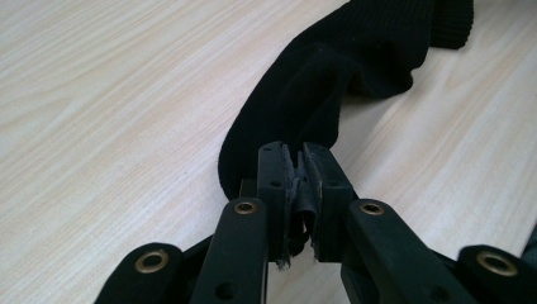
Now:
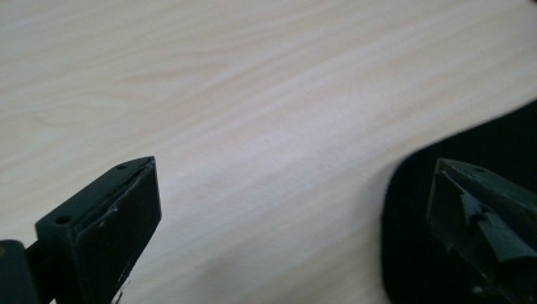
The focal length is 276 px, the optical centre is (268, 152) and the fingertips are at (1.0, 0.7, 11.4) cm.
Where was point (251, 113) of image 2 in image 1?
[103, 142]
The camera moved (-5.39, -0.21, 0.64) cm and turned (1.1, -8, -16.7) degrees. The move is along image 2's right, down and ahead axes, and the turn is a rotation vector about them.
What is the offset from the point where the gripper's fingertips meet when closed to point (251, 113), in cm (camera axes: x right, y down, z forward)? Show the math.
Same point in image 1: (103, 142)
Lens distortion: small
Without the rotation = (103, 142) rotated by (-1.1, 8, 16.7) degrees = (160, 109)
Disparity in x = 160 − 251 = -91 px
Pixels from centre = 160 − 268 = -108 px
Depth = (focal length × move right − pixels from centre × move ahead) / disparity = (276 × (-5.39) − (-108) × 0.64) / (-91) = (-1487.64 − (-69.12)) / (-91) = -1418.52 / (-91) = 15.6 cm
Right of the camera = (x − centre x) × depth / focal length = (251 − 268) × 15.6 / 276 = -1.0 cm
Down from the camera = (y − centre y) × depth / focal length = (113 − 152) × 15.6 / 276 = -2.2 cm
Offset = (right, down, depth) − fingertips = (-1.0, -2.2, 15.6) − (1.0, 0.7, 11.4) = (-2.0, -2.9, 4.2) cm
Between the fingers? no
